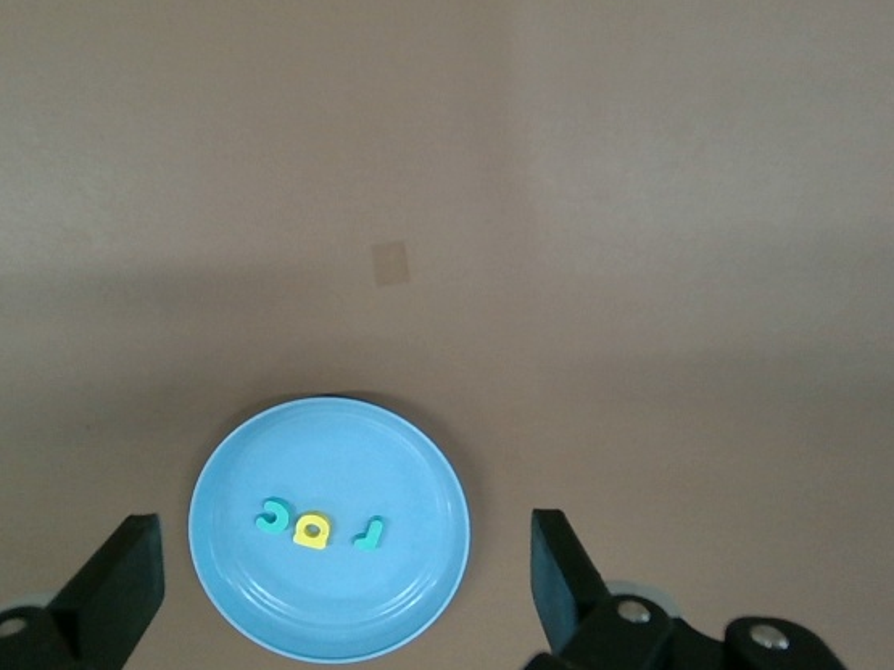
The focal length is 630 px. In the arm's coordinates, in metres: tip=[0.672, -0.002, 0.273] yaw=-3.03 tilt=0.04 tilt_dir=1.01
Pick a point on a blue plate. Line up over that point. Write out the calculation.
Blue plate: pixel (329, 530)
Where the gripper would land: (386, 329)
Offset right in the picture ~ -0.045 m
Offset up in the picture ~ -0.146 m
Picture right, in the arm's axes = (cos(yaw), sin(yaw)) = (cos(-3.03), sin(-3.03)) = (-0.994, -0.111)
Picture up, in the arm's axes = (-sin(yaw), cos(yaw)) = (0.111, -0.994)
Move = offset right * picture right + offset up * picture up = -0.045 * (-0.994, -0.111) + (-0.146) * (0.111, -0.994) = (0.029, 0.150) m
New position = tip + move = (0.672, -0.002) + (0.029, 0.150) = (0.701, 0.148) m
Length of the move = sqrt(0.029**2 + 0.150**2) = 0.153 m
Lined up already (within 0.02 m)? 0.153 >= 0.02, so no
